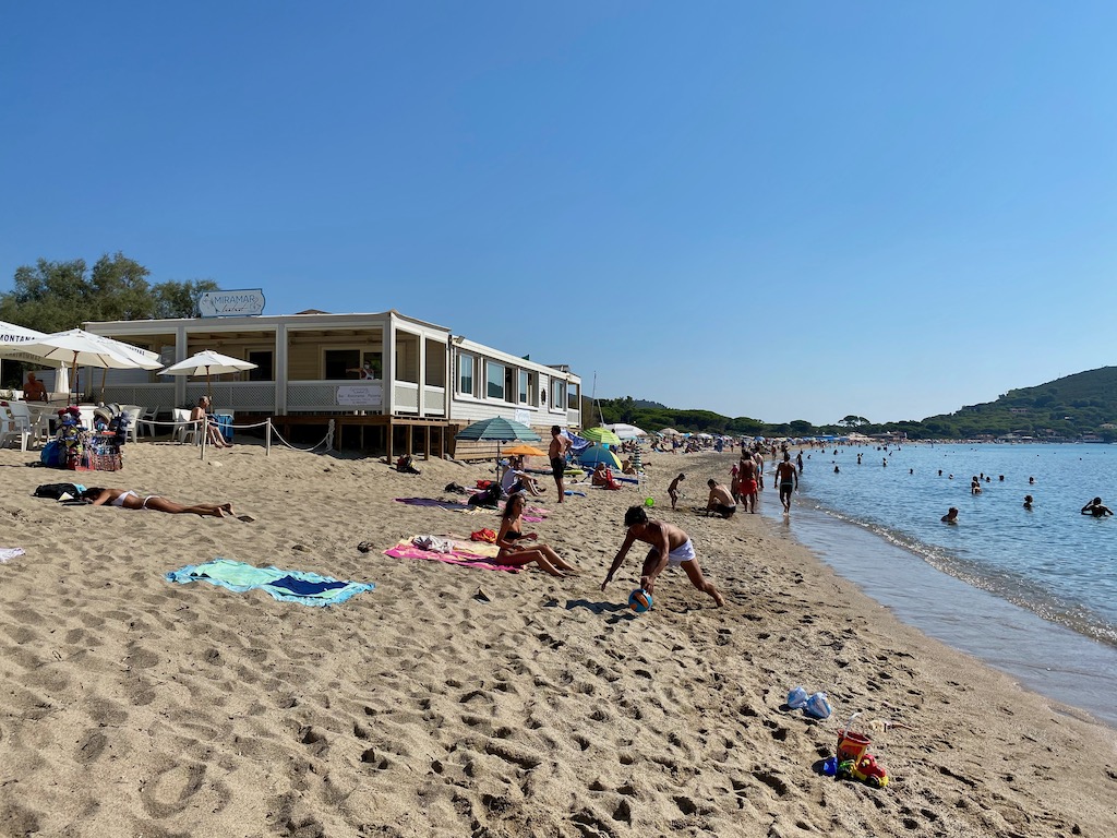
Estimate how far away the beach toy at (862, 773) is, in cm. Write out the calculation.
Endpoints: (837, 764), (889, 777)
Physical span ~ 30.3 cm
Span in pixels = sqrt((889 - 837)**2 + (777 - 764)**2) = 54 px
Focal length ~ 690 px
Distance = focal length * physical span / span in pixels = 690 * 30.3 / 54 = 387.2 cm
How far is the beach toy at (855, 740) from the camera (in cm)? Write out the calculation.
Endpoints: (857, 712), (857, 763)
Physical span ~ 29.7 cm
Span in pixels = 763 - 712 = 51 px
Distance = focal length * physical span / span in pixels = 690 * 29.7 / 51 = 401.8 cm
